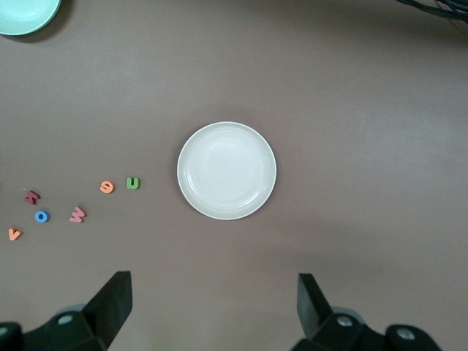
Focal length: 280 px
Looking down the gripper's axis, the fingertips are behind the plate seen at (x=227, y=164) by 43 centimeters.
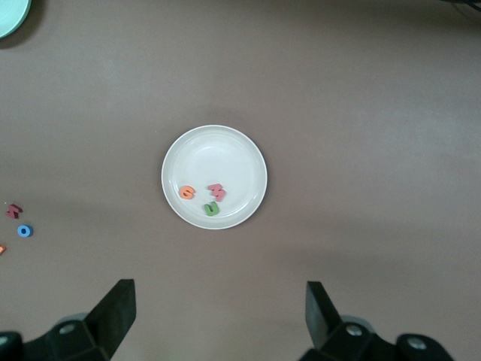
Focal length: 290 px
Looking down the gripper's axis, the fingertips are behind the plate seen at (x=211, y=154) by 40 centimeters.
